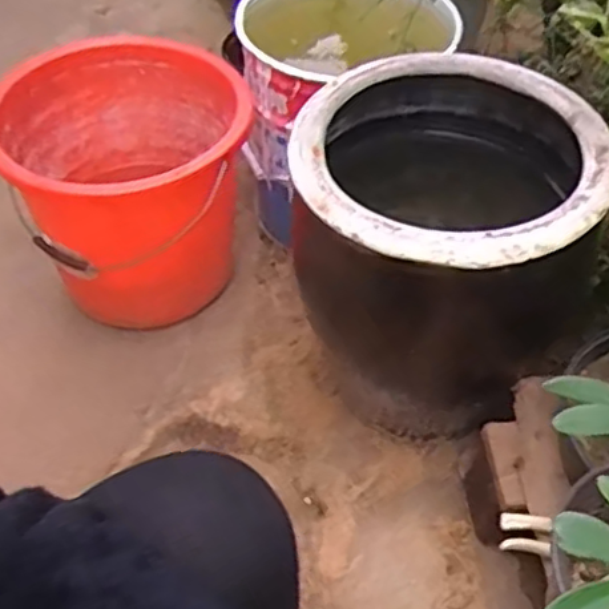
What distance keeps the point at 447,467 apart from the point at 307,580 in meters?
0.225

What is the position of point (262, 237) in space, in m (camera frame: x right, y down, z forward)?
(-0.066, -0.107, 1.265)

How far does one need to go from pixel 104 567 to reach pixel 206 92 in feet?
2.800

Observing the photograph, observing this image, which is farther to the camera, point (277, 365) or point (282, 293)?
point (282, 293)

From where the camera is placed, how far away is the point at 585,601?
1.366 ft

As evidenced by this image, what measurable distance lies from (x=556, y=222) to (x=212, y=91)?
0.561 m

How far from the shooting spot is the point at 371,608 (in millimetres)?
878

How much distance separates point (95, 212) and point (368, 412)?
0.398 m

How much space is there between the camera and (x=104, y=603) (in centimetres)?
32.9

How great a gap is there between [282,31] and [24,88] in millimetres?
436

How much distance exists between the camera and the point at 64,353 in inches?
42.92

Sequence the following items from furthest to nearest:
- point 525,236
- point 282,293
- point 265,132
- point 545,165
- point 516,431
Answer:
point 282,293 → point 265,132 → point 545,165 → point 516,431 → point 525,236

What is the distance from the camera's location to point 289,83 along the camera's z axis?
0.988 metres

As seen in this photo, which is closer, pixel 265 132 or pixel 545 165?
pixel 545 165

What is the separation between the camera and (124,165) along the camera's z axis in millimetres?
1159

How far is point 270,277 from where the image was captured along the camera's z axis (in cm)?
121.3

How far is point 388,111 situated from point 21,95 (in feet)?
1.492

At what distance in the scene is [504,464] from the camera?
830mm

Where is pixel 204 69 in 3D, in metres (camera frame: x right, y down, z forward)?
(-0.136, -0.318, 1.084)

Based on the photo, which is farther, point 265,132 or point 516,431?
point 265,132

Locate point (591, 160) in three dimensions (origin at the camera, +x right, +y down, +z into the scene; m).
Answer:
(0.282, -0.142, 0.768)

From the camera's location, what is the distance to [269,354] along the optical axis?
1102 millimetres

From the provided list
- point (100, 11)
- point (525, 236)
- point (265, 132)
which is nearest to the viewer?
point (525, 236)
